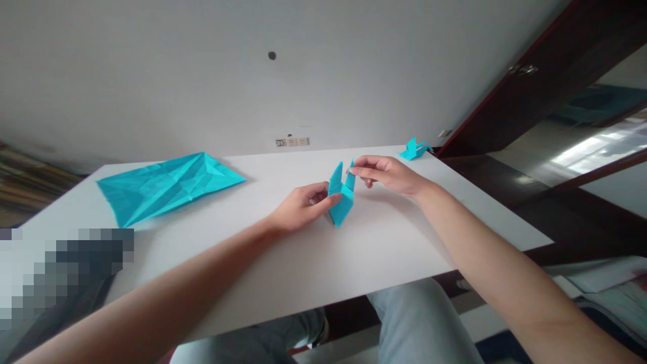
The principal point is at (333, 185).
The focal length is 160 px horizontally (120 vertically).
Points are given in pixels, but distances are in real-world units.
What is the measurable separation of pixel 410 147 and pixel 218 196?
509mm

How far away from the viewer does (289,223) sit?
0.769 ft

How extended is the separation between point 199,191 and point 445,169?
636 mm

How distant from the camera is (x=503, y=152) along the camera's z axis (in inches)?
73.89

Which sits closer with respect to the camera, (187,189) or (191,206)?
(191,206)

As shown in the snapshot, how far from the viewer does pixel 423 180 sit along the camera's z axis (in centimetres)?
25.0

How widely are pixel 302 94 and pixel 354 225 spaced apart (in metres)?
1.275

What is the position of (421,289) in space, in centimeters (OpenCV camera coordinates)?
(21.9, 34.6, 39.1)

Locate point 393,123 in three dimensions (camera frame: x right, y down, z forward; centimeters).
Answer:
(55.8, -74.9, 146.3)

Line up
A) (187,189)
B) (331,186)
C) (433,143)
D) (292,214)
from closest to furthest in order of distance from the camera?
1. (292,214)
2. (331,186)
3. (187,189)
4. (433,143)

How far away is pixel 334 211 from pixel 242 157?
351 mm

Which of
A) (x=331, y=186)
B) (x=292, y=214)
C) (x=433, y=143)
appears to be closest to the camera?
(x=292, y=214)

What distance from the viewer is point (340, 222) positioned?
0.874ft

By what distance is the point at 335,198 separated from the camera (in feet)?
0.834

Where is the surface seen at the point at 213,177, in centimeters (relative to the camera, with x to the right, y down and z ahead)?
(-28.6, -2.4, 37.3)

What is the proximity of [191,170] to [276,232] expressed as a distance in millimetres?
333

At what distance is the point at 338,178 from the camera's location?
0.265m

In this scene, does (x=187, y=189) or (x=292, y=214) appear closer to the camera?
(x=292, y=214)

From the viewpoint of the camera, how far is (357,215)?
306mm

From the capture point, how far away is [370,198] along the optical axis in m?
0.342

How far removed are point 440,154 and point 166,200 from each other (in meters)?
2.187

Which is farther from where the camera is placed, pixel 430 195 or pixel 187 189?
pixel 187 189

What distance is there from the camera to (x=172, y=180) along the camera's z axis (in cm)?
35.5
